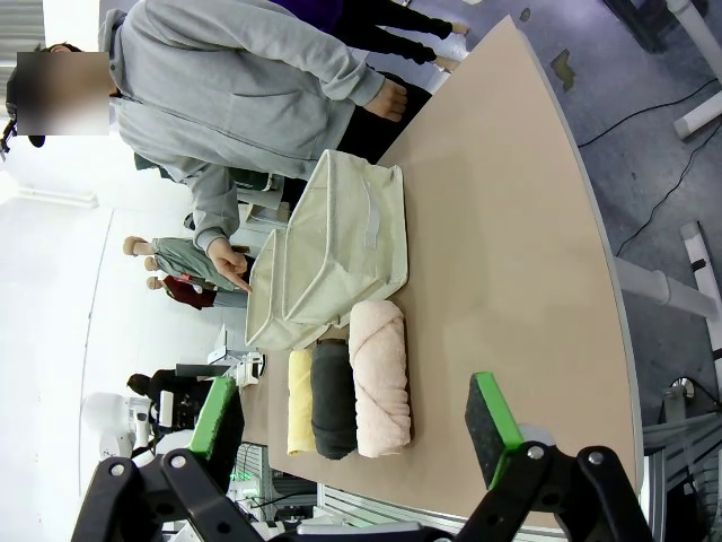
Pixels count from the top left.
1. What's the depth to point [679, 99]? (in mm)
918 millimetres
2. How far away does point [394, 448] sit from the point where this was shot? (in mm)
499 millimetres
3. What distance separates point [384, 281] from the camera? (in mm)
596 millimetres
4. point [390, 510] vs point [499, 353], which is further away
point [390, 510]
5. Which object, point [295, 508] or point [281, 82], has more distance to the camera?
point [295, 508]
